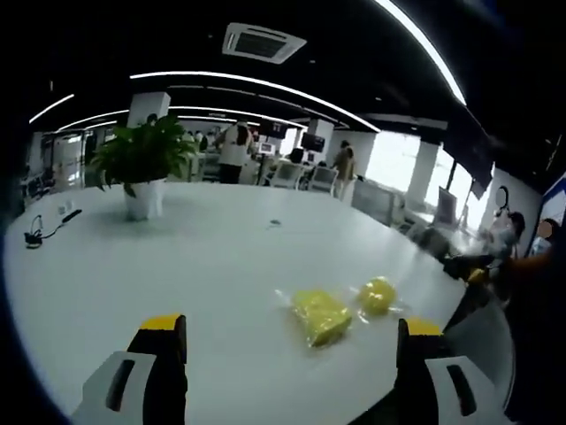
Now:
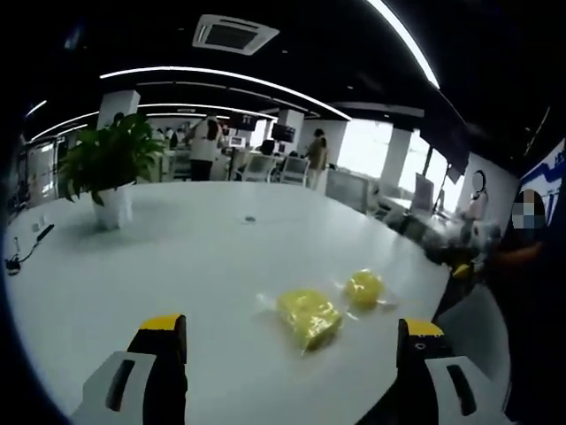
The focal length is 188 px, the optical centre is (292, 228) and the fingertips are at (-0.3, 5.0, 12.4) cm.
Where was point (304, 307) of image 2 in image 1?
[316, 306]
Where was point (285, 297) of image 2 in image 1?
[299, 295]
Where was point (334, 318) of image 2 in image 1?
[344, 317]
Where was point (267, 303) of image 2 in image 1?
[283, 300]
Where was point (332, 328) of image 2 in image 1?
[340, 326]
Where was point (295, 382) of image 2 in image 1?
[298, 375]
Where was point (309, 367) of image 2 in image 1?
[316, 364]
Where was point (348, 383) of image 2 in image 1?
[350, 384]
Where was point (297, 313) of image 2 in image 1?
[309, 311]
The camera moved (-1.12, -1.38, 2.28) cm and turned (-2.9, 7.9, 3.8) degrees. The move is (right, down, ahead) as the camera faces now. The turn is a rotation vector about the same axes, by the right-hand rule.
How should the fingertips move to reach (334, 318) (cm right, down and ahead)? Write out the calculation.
In image 1: (344, 317)
Lens distortion: large, but it mostly cancels out here
Corrected for the turn = (344, 317) rotated by (2.9, -7.9, -3.8) degrees = (321, 301)
Parallax in y = 301 - 318 = -17 px
Pixels from centre = 301 - 228 = 73 px
Depth = (focal length * move down - pixels from centre * move ahead) / parallax = (188 * (-1.38) - 73 * 2.28) / (-17) = (-259.44 - 166.44) / (-17) = -425.88 / (-17) = 25.1 cm
Right of the camera: about 6.3 cm
Down from the camera: about 13.3 cm
From the fingertips = (right, down, depth) - fingertips = (6.3, 13.3, 25.1) - (-0.3, 5.0, 12.4) = (6.6, 8.3, 12.7) cm
If I closed now, would that point be between the fingertips? no
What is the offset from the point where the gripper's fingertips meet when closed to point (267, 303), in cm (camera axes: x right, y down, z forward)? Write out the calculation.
In image 1: (283, 300)
Lens distortion: too large to triangulate
Estimated depth: about 31.0 cm
Right of the camera: about -4.4 cm
Down from the camera: about 13.1 cm
From the fingertips = (right, down, depth) - fingertips = (-4.4, 13.1, 31.0) - (-0.3, 5.0, 12.4) = (-4.1, 8.1, 18.6) cm
If I closed now, would that point be between the fingertips? no
